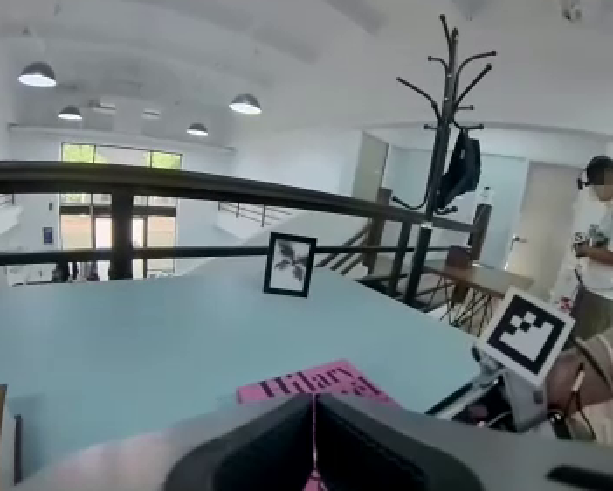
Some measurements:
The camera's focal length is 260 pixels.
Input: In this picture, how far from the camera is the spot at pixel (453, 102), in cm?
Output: About 81.0 cm.
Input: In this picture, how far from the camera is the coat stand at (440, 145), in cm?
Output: About 84.8 cm.
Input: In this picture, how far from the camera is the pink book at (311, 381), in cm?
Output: About 30.3 cm.
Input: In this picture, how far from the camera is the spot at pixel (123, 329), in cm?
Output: About 37.0 cm.
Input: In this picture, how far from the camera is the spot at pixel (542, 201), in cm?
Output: About 298.6 cm.
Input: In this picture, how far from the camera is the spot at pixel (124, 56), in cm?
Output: About 379.2 cm.
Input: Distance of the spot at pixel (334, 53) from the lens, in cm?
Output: It's about 396.8 cm away.
